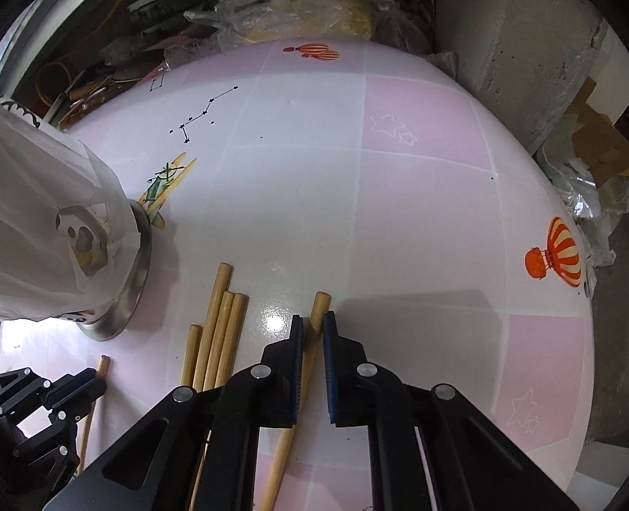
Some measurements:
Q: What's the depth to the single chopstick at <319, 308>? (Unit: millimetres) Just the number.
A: 129
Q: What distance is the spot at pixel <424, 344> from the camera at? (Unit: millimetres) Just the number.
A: 119
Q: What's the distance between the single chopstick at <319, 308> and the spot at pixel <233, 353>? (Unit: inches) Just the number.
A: 2.1
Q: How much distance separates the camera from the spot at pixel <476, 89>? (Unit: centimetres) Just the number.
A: 19.5
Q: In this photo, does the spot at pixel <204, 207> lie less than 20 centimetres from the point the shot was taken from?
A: yes
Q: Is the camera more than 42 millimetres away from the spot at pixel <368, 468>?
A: yes
